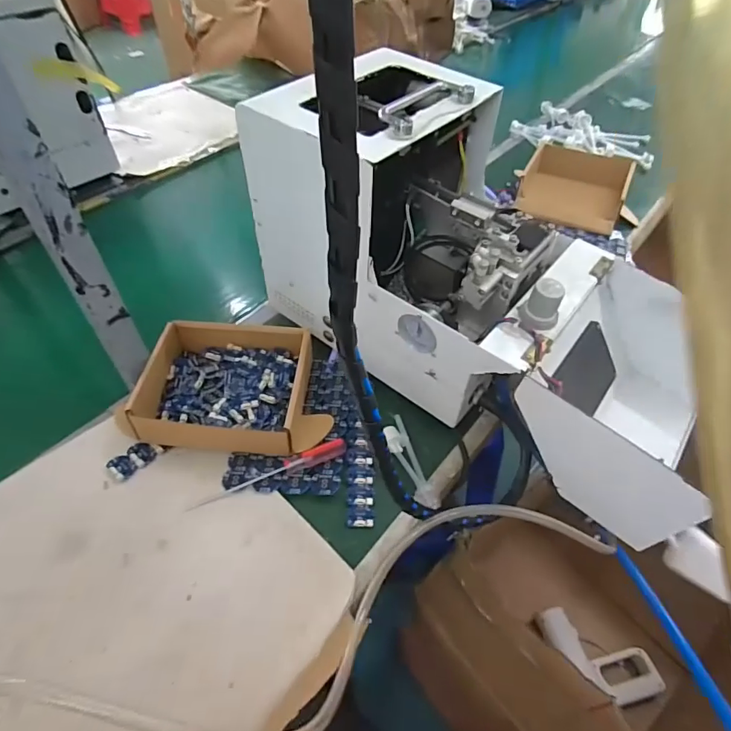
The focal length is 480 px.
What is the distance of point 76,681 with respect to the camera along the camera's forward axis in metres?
0.379

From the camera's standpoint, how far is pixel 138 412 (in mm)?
496

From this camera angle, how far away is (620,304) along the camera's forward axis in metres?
0.538

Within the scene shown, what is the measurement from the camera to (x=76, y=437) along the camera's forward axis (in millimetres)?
500

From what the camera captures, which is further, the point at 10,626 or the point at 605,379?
the point at 605,379

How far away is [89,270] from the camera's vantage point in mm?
417

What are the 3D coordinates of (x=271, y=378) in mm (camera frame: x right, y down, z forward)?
(-104, 14, 531)

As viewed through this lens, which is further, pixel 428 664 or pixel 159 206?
pixel 159 206

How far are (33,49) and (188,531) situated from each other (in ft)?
2.249

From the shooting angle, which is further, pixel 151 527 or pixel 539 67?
pixel 539 67

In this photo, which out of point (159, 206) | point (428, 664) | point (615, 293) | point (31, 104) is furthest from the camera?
point (159, 206)

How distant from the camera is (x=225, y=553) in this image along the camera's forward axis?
443 mm

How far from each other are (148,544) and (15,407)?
62.2 cm

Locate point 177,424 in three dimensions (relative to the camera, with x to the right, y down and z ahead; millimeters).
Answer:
(-199, 63, 511)

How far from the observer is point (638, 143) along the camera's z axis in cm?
94.7

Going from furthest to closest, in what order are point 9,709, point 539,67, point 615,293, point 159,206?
point 539,67
point 159,206
point 615,293
point 9,709

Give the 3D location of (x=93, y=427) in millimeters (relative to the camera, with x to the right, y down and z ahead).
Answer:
(-284, 65, 509)

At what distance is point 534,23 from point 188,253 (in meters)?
1.512

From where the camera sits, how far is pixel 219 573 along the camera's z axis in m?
0.433

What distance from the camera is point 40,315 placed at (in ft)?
2.822

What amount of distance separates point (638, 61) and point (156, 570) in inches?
59.75

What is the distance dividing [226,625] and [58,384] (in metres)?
0.731

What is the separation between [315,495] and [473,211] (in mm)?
321
